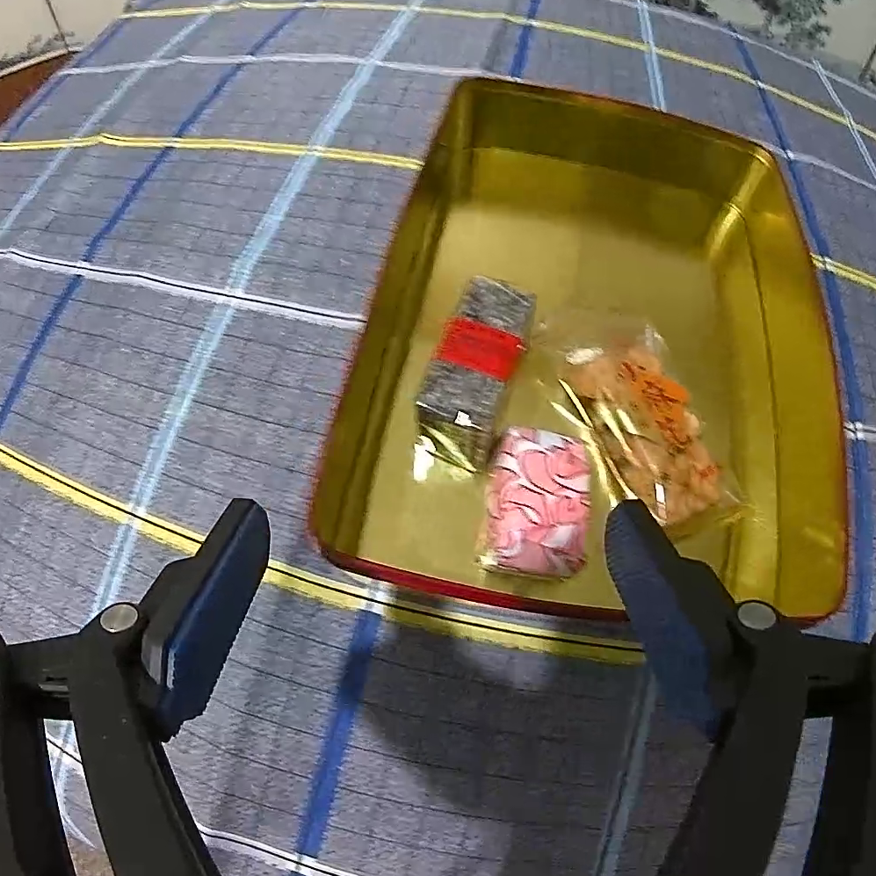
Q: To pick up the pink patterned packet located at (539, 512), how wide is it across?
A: 1.4 inches
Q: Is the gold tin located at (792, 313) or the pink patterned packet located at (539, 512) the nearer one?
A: the pink patterned packet
